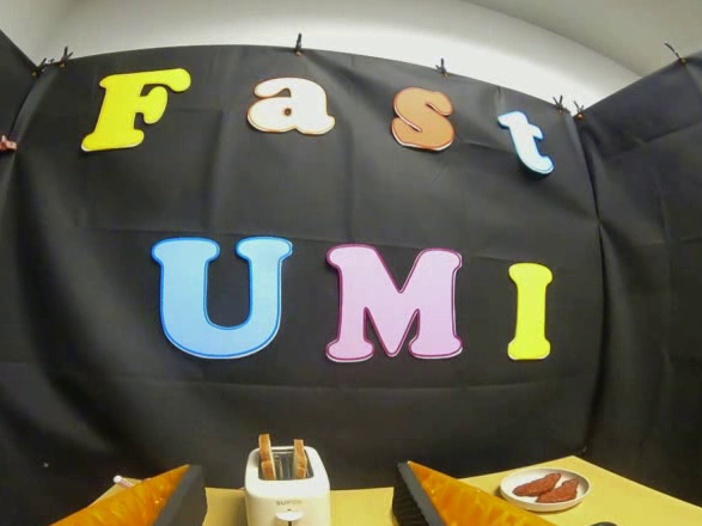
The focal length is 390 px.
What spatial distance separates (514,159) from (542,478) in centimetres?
110.4

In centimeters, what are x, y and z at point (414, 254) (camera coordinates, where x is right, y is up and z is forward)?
(16.3, 2.9, 99.9)

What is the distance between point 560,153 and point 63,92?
68.42 inches

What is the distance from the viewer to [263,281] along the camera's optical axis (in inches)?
34.06

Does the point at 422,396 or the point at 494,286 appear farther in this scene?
the point at 494,286

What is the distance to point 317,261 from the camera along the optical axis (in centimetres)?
91.7

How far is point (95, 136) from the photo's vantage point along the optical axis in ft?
2.78

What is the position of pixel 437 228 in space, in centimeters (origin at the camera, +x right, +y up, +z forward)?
(23.3, 10.9, 104.4)

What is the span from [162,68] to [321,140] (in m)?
0.58

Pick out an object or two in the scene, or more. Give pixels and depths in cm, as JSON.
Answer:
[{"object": "plate", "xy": [544, 488], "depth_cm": 62.2}, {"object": "white toaster", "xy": [287, 508], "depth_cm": 42.4}]

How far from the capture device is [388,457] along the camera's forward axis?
83.9 cm

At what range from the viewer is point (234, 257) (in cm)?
86.3

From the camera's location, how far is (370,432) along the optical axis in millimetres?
842

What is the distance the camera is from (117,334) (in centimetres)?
73.1

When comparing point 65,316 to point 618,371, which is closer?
point 65,316

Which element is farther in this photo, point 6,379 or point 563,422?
point 563,422

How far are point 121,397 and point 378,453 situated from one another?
619mm

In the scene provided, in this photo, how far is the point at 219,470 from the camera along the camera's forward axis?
2.347ft
